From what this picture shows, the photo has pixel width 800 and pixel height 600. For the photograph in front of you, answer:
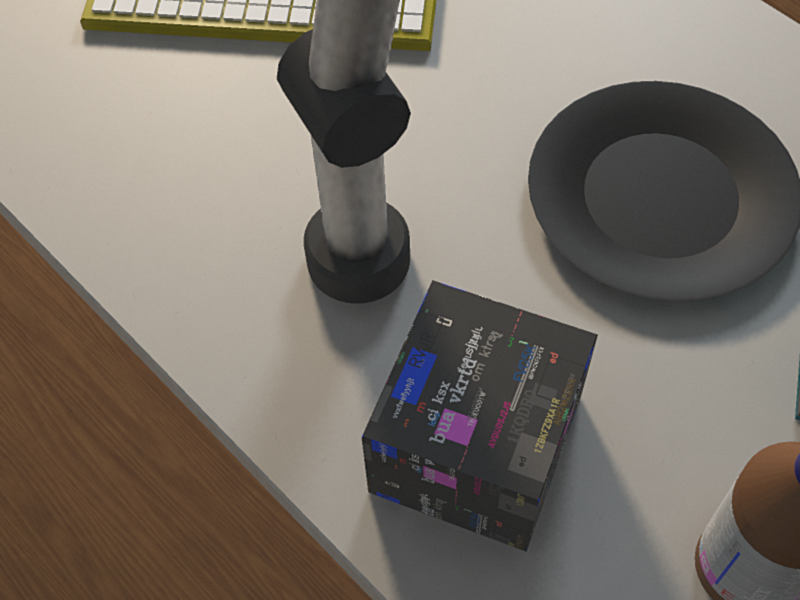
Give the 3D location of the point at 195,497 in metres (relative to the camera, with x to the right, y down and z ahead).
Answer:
(-0.305, 0.295, 1.674)

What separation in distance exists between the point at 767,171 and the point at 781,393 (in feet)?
0.605

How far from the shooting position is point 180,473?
1694mm

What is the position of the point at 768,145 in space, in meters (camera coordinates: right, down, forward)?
(0.287, -0.120, 0.873)

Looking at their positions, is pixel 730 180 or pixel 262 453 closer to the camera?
pixel 262 453

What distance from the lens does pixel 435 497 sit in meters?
0.707

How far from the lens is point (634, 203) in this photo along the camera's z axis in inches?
33.86

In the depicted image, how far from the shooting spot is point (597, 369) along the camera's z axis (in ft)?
2.602

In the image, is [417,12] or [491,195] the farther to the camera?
[417,12]

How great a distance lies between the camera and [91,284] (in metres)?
0.837

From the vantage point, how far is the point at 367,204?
746 millimetres

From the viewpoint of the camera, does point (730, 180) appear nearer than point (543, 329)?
No

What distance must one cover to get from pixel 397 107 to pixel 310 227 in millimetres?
178

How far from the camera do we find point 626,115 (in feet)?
2.941

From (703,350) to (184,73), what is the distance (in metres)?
0.479

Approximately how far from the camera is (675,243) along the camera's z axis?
2.759 feet

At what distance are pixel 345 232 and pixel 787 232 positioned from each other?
0.330m
